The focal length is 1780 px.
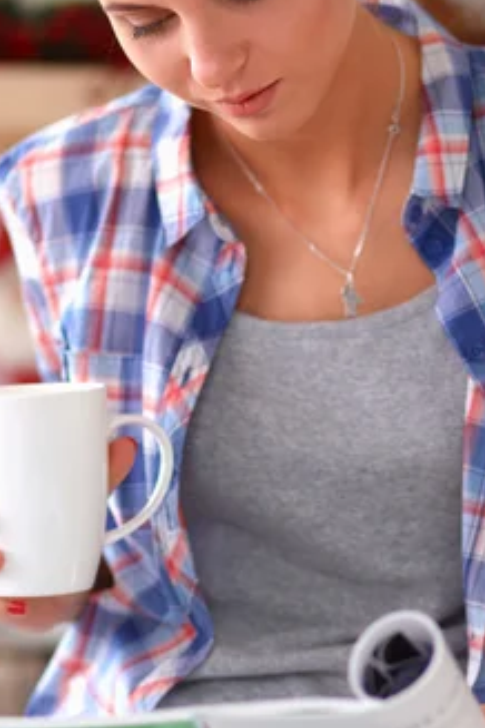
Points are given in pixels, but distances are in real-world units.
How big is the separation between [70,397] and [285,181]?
37 cm

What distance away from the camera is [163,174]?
1309 millimetres

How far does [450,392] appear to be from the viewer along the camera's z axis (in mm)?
1211

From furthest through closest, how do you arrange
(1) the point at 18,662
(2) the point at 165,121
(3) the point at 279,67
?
(1) the point at 18,662 → (2) the point at 165,121 → (3) the point at 279,67

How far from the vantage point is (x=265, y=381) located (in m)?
1.24

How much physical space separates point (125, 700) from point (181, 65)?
1.44ft

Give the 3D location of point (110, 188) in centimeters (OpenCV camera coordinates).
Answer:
(-10, -13, 133)

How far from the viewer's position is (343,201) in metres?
1.31

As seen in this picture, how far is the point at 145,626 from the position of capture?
129 centimetres

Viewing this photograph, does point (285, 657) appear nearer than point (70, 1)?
Yes

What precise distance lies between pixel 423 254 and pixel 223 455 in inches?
7.8

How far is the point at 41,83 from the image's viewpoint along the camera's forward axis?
2447mm

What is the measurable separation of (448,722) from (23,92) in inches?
68.6

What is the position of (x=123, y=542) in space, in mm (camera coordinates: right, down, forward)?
(-86, 129, 1286)

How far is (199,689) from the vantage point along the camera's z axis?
1234 mm

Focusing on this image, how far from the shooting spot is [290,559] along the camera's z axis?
1254 mm

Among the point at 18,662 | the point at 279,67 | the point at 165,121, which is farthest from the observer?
the point at 18,662

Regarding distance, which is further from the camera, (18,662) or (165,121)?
(18,662)

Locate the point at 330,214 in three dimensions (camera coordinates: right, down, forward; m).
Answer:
(0.06, -0.11, 1.31)

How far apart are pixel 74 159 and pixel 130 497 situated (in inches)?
10.3

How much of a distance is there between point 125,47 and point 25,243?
247mm

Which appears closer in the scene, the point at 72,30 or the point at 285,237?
the point at 285,237

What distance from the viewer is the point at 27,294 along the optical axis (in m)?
1.39
